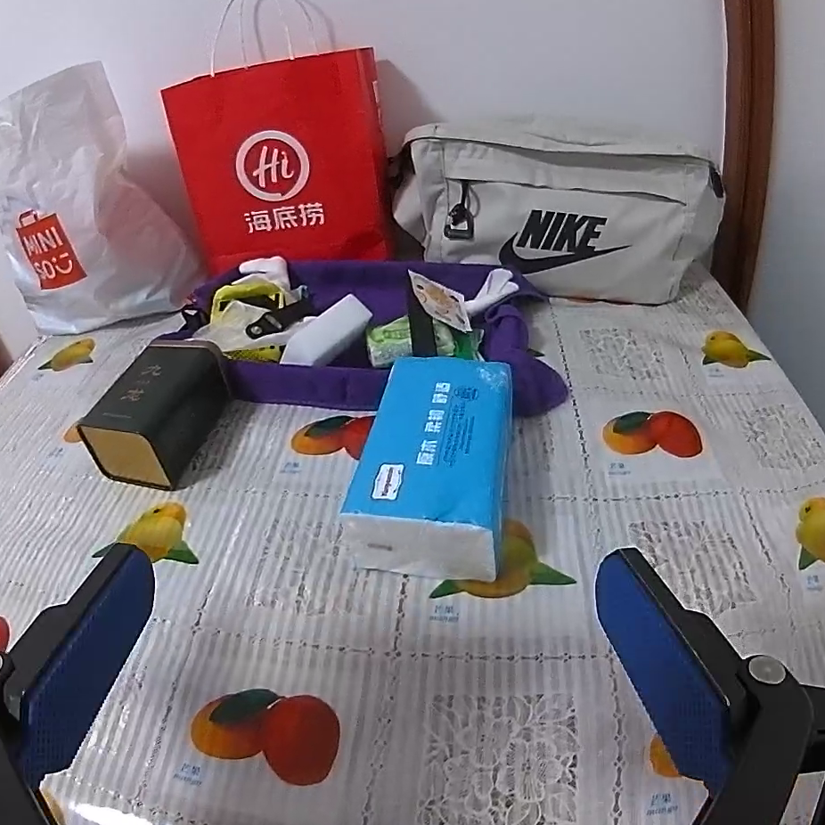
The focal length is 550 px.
The gripper's maximum opening is 7 inches. Is the blue tissue pack narrow enough to go between the fingers? yes
quick one: does the white Miniso plastic bag @ (71, 209) move right or left to get to the blue tissue pack? right
With respect to the image's vertical axis, is the blue tissue pack displaced down or up from the white Miniso plastic bag @ (71, 209)? down
Does the red paper bag @ (281, 156) need moving right or left to be centred horizontally in the frame? right
To get the white Miniso plastic bag @ (71, 209) onto the purple fabric bag @ (526, 361), is the required image direction down or up? down
is the grey Nike pouch closer to the camera than the blue tissue pack or farther? one word please farther
left or right: which way does the blue tissue pack go to reach the grey Nike pouch? right
The purple fabric bag @ (526, 361): which way does the white Miniso plastic bag @ (71, 209) have to move to get there, right or left? right
